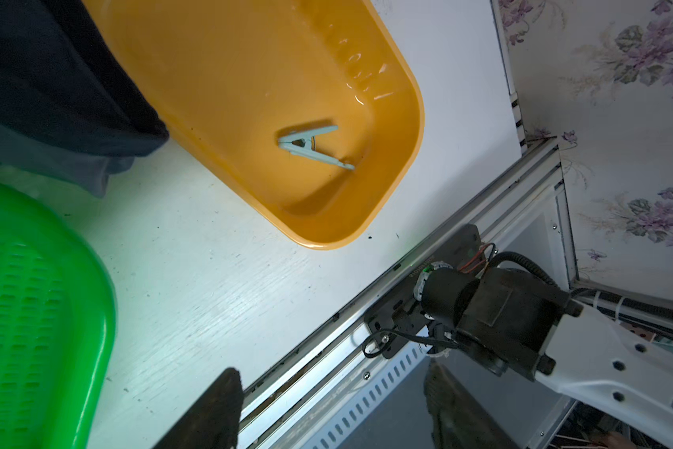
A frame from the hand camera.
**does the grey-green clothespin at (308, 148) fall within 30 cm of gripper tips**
yes

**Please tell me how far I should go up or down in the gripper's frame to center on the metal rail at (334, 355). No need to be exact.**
down by 17 cm

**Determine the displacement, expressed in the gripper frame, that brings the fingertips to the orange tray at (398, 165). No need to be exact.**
right by 5 cm, up by 3 cm, forward by 18 cm

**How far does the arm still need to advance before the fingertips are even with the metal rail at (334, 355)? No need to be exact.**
15 cm

